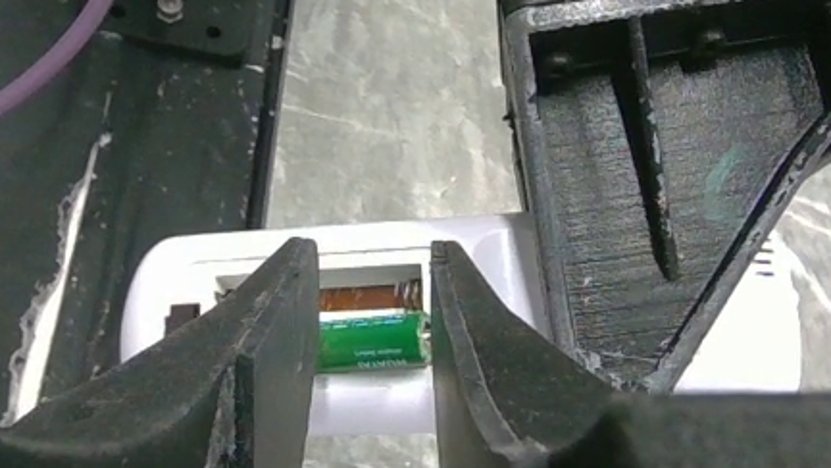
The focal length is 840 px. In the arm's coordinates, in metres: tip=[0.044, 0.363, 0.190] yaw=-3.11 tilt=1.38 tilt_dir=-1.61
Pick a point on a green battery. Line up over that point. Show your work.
Green battery: at (383, 339)
Spot straight below the gripper: (338, 299)
Offset right in the image ≈ 0.009 m
Offset up in the image ≈ -0.009 m
Image right, in the arm's axes = (cos(yaw), sin(yaw)) = (cos(-3.11), sin(-3.11)) = (-1.000, -0.032)
Image up, in the arm's axes = (-sin(yaw), cos(yaw)) = (0.032, -1.000)
Move = offset right * image right + offset up * image up = 0.009 * (-1.000, -0.032) + (-0.009) * (0.032, -1.000) = (-0.009, 0.009) m
Goal = tip + move = (0.044, 0.363) + (-0.009, 0.009) = (0.035, 0.372) m
Length of the move = sqrt((-0.009)^2 + 0.009^2) = 0.013 m
Lined up before moving (within 0.02 m)? 0.013 < 0.02, so yes
